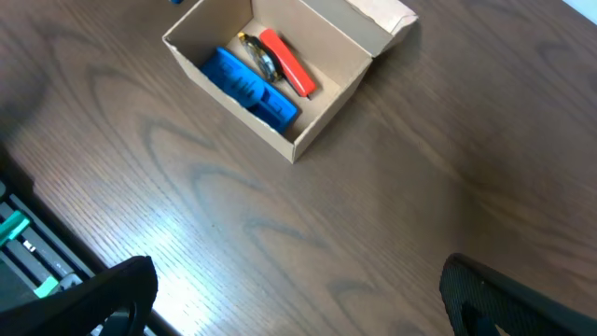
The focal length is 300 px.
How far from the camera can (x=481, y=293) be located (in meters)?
0.07

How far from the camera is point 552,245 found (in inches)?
15.91

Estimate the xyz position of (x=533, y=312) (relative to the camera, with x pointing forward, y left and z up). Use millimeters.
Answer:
(60, -48, -29)

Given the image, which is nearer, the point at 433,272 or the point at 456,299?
the point at 456,299

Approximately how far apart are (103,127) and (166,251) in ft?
0.62

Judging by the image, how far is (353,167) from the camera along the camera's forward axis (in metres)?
0.41

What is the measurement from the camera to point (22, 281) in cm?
36.5

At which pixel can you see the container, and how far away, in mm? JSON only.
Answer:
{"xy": [326, 111], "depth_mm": 324}

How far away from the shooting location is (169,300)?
37.5 cm

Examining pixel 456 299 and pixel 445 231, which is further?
pixel 445 231

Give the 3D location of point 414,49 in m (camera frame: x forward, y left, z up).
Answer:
(0.446, -0.176, 0.174)

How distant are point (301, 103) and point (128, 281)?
0.37 meters

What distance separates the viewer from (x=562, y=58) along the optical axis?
45.2cm

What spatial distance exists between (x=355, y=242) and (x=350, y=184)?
7.6 centimetres

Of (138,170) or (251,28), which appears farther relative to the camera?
(251,28)

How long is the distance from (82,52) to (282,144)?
330mm

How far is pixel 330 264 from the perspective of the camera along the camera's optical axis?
38.9cm

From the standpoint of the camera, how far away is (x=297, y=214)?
39.9cm
